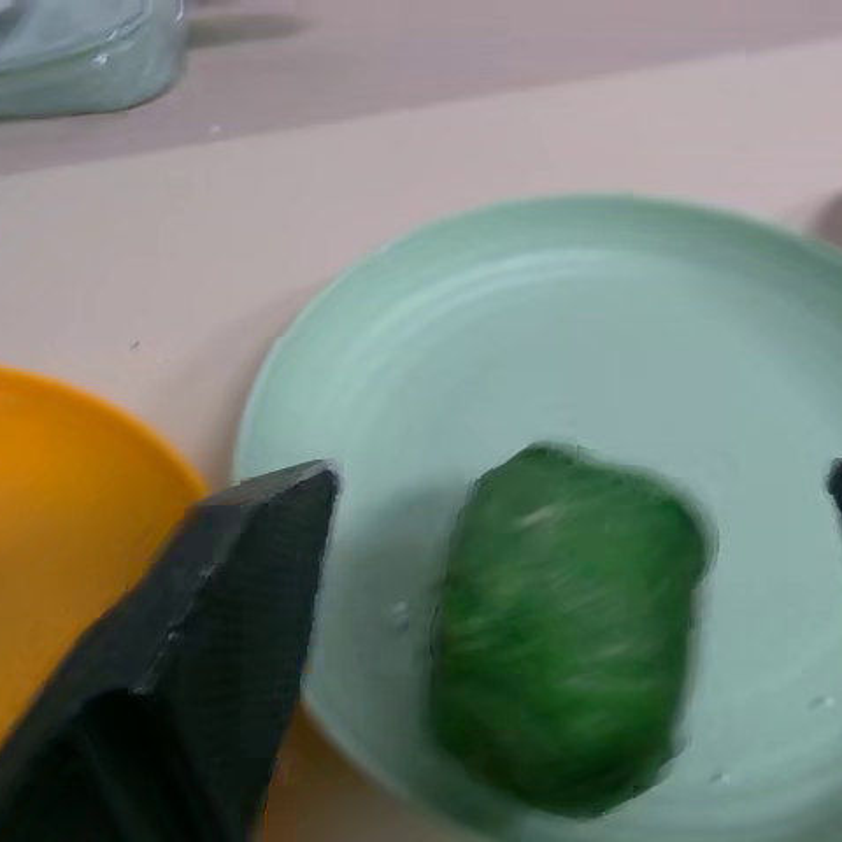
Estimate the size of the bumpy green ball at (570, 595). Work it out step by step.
True span ≈ 5.9 cm
Endpoints: (535, 808), (594, 457)
Span in pixels = √((594 - 535)² + (808 - 457)²) = 356 px
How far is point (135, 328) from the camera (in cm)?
20.4
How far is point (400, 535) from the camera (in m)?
0.161
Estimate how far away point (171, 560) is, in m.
0.069
